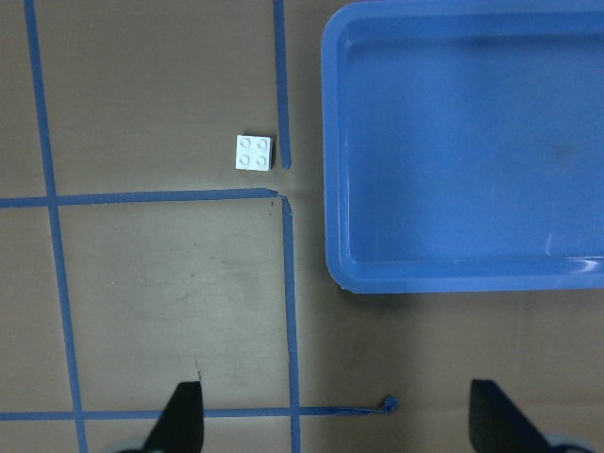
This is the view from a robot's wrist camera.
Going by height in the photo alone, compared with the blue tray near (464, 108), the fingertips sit lower.
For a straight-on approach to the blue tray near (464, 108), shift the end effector 5.6 inches right and 5.7 inches up.
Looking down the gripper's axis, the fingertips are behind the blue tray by 11.2 inches.
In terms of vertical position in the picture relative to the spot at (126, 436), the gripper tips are further up.
